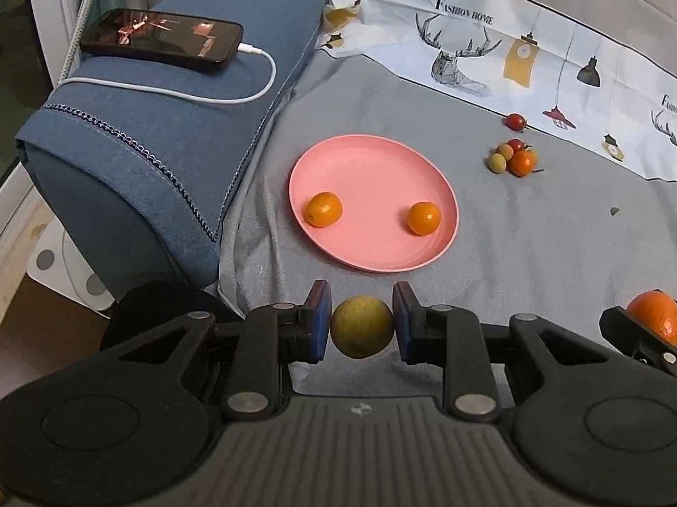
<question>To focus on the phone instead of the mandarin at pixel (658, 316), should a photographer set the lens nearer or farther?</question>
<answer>farther</answer>
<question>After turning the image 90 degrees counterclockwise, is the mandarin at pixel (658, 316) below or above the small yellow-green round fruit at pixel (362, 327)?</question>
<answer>above</answer>
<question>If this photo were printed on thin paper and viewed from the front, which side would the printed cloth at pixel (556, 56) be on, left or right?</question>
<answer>right</answer>
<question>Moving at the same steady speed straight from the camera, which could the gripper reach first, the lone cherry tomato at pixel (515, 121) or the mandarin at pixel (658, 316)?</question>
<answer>the mandarin</answer>
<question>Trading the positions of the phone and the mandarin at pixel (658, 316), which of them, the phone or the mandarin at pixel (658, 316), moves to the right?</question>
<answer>the phone</answer>
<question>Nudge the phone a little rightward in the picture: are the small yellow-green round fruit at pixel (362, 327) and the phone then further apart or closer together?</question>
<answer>closer together</answer>
